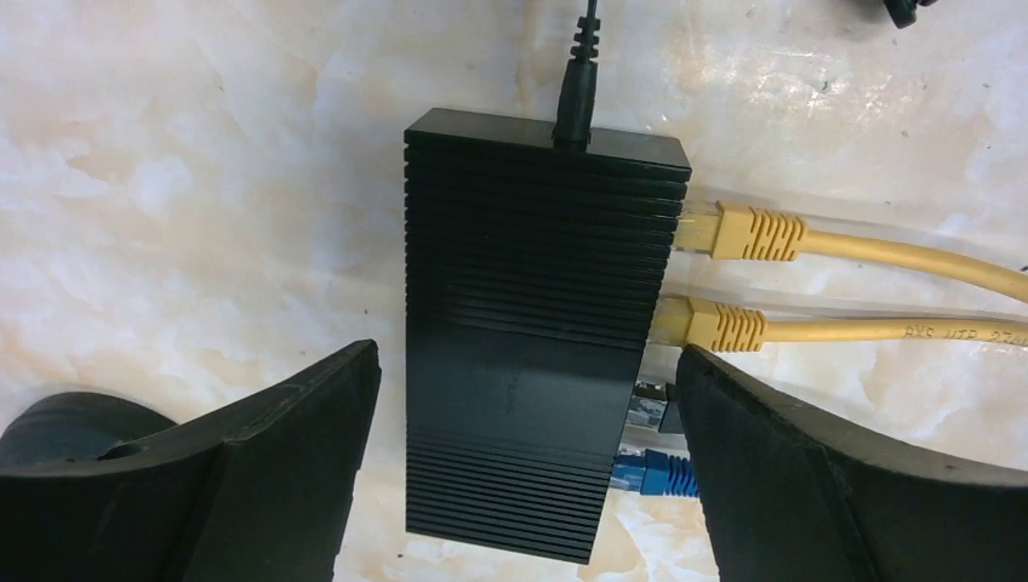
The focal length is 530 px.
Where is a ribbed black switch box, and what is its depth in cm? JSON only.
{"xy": [544, 223], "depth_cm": 12.4}
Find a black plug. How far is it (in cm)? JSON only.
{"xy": [576, 103], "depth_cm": 12.0}
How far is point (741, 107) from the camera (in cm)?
13.2
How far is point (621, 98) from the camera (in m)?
0.135
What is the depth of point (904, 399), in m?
0.164
